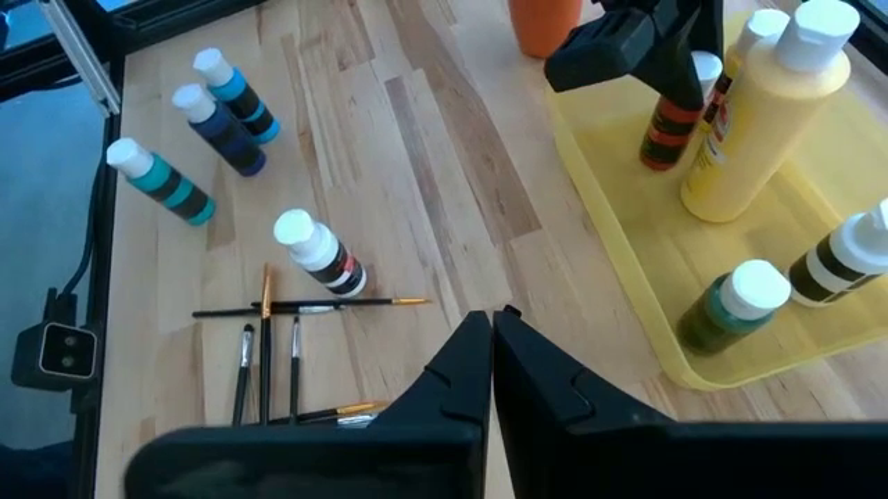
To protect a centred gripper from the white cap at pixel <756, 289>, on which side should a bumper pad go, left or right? right
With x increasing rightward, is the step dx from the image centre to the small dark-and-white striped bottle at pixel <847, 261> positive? yes
